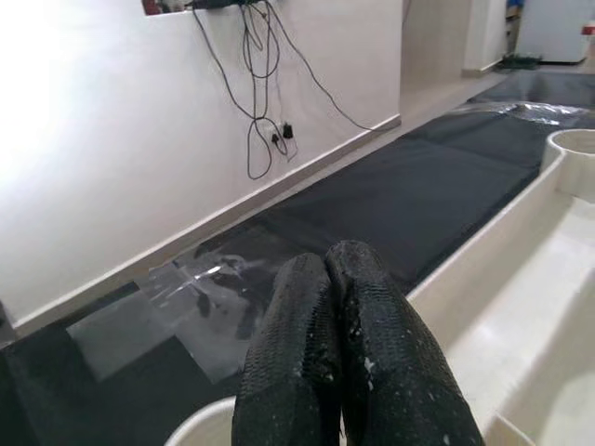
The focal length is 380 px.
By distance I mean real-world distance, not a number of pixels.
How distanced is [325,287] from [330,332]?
1.1 cm

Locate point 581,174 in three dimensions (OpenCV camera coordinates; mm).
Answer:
(205, -31, 274)

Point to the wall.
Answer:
(112, 139)

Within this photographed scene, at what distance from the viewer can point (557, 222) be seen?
26.9 centimetres

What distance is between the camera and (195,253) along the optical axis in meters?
0.330

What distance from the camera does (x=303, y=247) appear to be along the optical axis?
32.4cm

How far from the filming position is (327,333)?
0.216 ft

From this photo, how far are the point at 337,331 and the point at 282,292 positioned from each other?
1.3cm

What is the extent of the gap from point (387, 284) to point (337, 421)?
0.083 ft

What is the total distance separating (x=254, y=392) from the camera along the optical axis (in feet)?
0.194

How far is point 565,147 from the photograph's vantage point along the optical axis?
1.033 feet

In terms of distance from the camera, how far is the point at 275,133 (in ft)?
5.535

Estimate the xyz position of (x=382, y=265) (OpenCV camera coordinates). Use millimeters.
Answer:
(19, 10, 84)

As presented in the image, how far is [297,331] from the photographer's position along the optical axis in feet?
0.208
